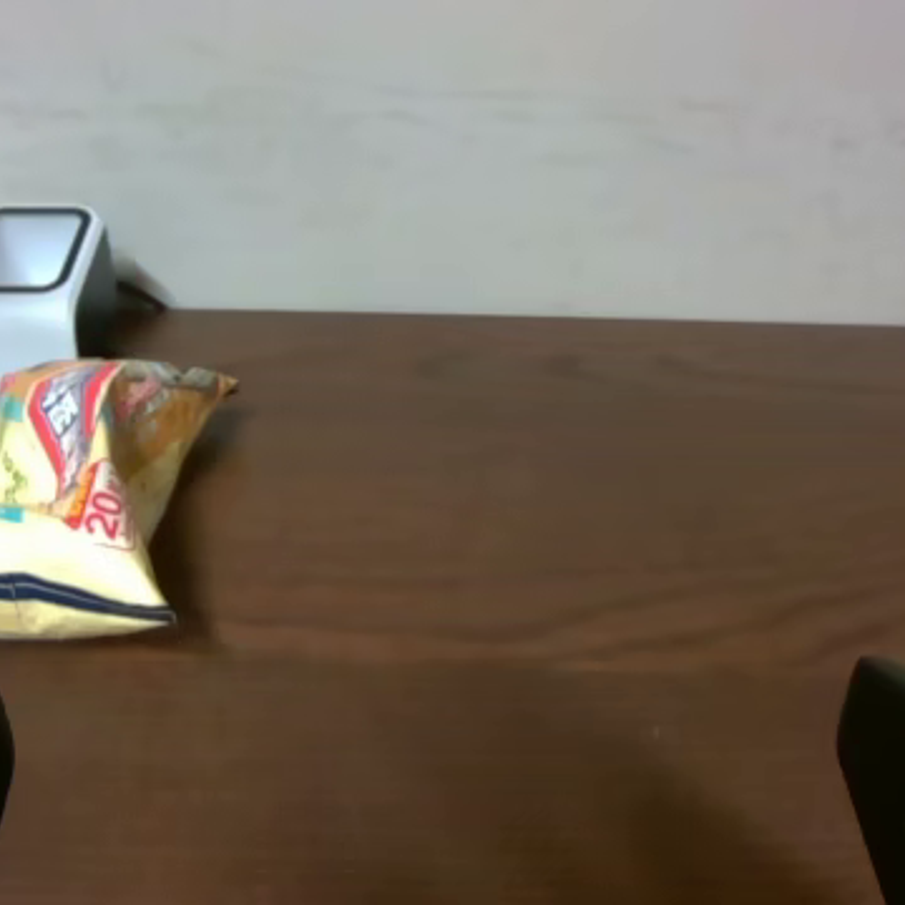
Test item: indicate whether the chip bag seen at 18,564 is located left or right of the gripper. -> Left, judging by the image.
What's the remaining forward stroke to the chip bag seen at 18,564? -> About 17.2 centimetres along the axis.
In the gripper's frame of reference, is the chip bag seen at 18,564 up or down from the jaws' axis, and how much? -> The gripper should go 8.6 centimetres down.
